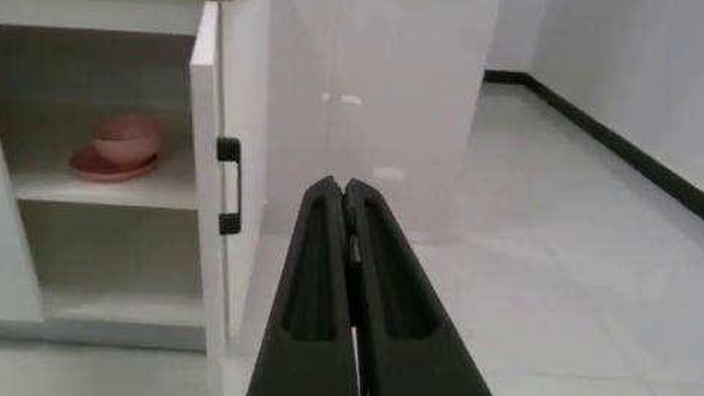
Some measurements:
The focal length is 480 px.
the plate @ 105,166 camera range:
35.2 in.
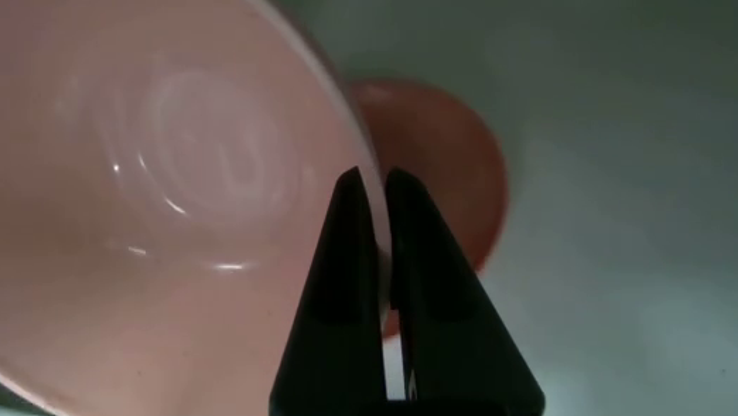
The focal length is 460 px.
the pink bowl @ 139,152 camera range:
6.2 in.
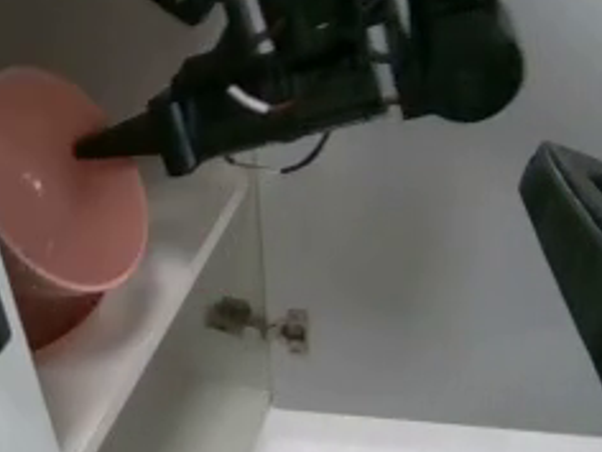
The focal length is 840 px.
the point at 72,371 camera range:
21.1 in.
